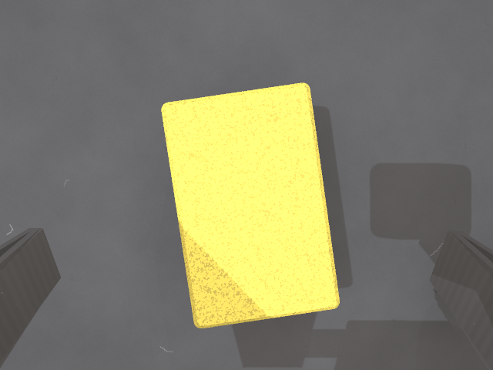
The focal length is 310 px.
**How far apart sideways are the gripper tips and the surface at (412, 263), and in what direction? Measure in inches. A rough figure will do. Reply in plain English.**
For the fingers to line up with the surface at (412, 263), the hand should shift 4 in right.

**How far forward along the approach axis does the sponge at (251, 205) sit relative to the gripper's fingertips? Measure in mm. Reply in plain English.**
Along the tool axis, the sponge at (251, 205) sits beyond the tool tip by 45 mm.

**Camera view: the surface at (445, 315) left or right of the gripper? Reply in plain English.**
Horizontally, the surface at (445, 315) is offset from the gripper to the right.

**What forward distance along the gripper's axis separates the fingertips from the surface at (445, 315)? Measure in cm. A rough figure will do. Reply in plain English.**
The forward offset of the surface at (445, 315) from the gripper's fingertips along the tool axis is 5 cm.

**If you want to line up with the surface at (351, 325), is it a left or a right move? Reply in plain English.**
Compared with the jaws, the surface at (351, 325) is off to the right.

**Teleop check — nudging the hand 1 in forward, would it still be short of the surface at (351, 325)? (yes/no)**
yes

